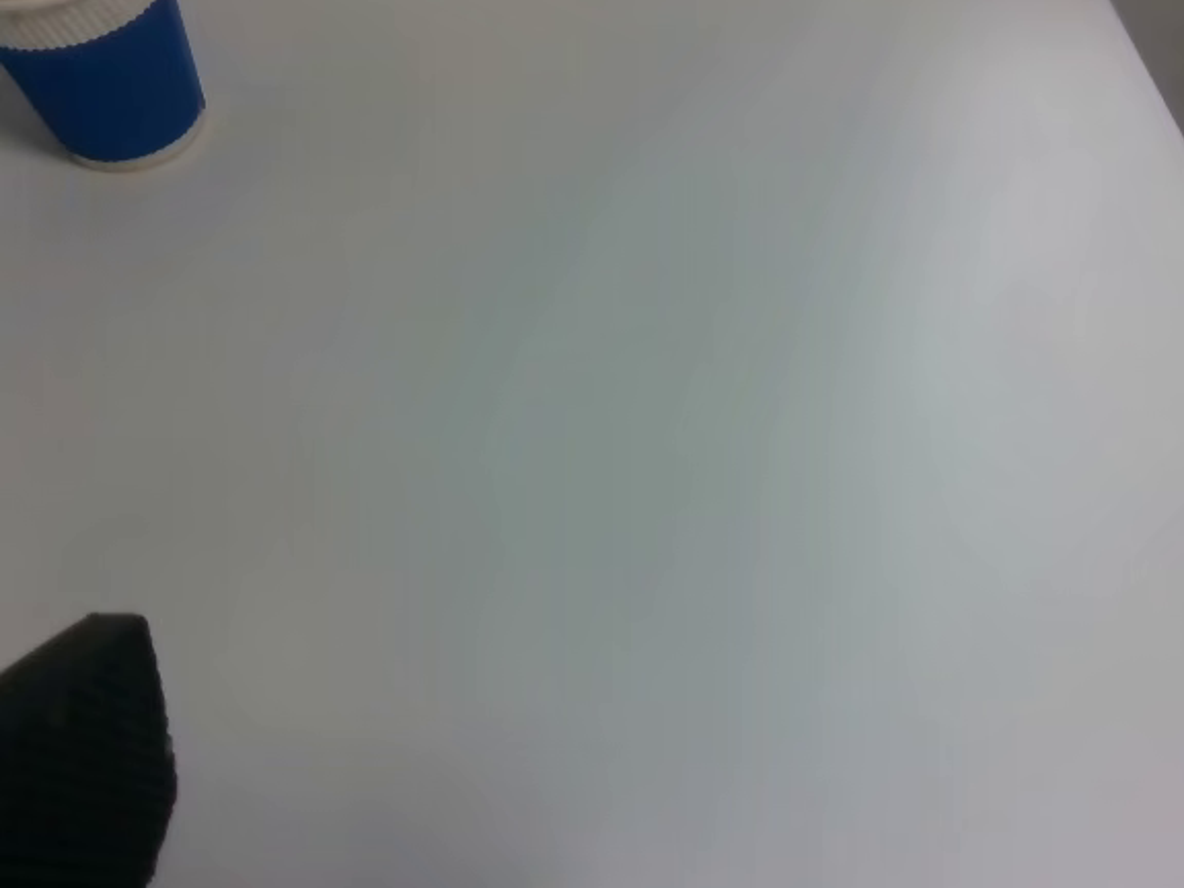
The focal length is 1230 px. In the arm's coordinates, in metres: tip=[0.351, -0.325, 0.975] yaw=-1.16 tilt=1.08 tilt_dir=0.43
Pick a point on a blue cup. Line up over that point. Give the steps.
Blue cup: pixel (91, 46)
Going straight down, the gripper lands: below the picture
Gap right in the picture ≈ -0.199 m
Gap up in the picture ≈ 0.316 m
Picture right, in the arm's axes = (cos(yaw), sin(yaw)) = (cos(-1.16), sin(-1.16)) = (0.399, -0.917)
Picture up, in the arm's axes = (-sin(yaw), cos(yaw)) = (0.917, 0.399)
Move = gap right × picture right + gap up × picture up = -0.199 × (0.399, -0.917) + 0.316 × (0.917, 0.399) = (0.210, 0.309) m
Goal = tip + move = (0.351, -0.325) + (0.210, 0.309) = (0.561, -0.016) m
Distance to move = √(0.210² + 0.309²) = 0.374 m
Lined up to begin with (within 0.02 m)? 0.374 ≥ 0.02, so no
